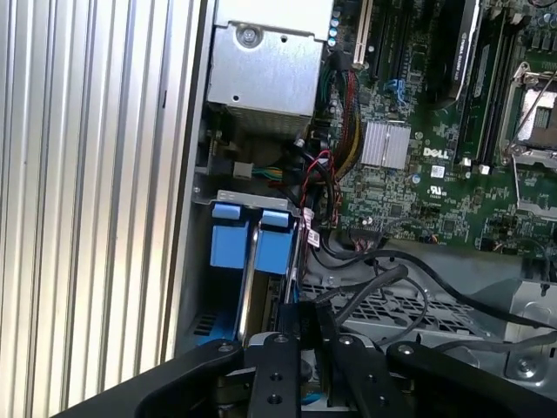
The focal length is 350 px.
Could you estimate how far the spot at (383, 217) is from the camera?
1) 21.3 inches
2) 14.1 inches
2)

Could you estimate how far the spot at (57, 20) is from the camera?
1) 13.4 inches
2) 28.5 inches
1)

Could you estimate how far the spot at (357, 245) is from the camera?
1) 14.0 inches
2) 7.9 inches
1)

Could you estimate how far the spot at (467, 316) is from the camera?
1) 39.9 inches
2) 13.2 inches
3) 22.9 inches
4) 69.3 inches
2)

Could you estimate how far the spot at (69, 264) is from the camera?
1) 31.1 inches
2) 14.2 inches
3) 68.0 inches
2)

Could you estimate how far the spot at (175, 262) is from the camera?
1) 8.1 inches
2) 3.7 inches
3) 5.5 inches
1)

